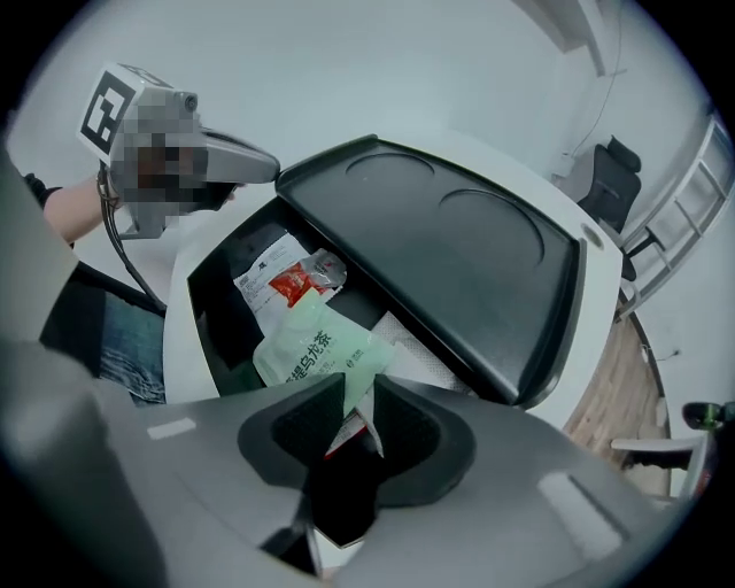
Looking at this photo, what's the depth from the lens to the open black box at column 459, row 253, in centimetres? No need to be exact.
10 cm.
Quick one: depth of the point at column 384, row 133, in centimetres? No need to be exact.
36 cm.
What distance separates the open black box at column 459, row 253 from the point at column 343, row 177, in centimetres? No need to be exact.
13 cm.
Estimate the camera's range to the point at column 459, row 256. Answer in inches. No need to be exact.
4 in.
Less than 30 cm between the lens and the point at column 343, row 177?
Yes.
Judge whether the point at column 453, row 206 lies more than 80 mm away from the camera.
Yes.
